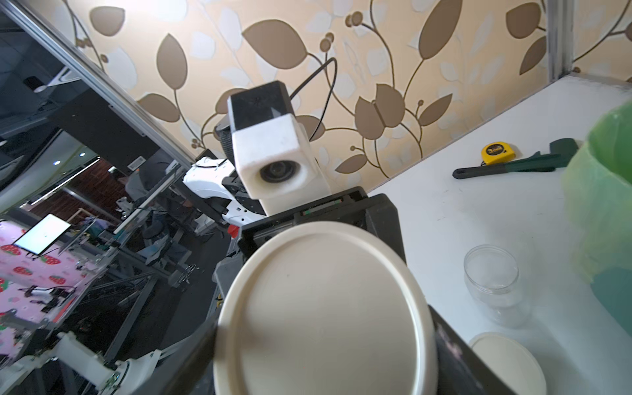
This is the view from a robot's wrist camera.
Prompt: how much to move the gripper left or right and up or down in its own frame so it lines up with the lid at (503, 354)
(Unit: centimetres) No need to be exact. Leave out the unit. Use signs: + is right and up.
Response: 23, -21

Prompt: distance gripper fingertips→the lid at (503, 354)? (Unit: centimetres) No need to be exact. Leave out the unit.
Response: 33

